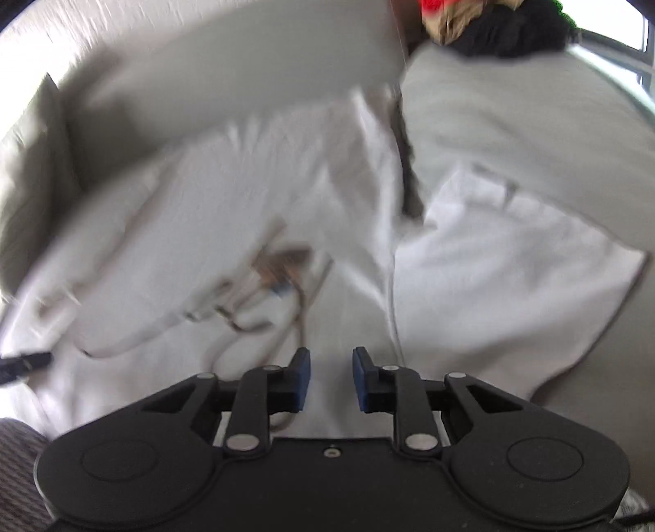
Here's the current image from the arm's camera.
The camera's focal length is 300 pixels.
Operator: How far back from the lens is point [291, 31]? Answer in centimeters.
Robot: 39.5 centimeters.
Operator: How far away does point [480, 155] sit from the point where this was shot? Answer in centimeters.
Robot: 22.2 centimeters.
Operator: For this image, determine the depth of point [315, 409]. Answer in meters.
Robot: 0.169 meters.
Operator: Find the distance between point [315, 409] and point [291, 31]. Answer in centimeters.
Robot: 56.9 centimeters.
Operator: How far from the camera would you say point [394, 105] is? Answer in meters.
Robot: 0.389 meters.
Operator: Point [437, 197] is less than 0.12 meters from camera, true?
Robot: No.
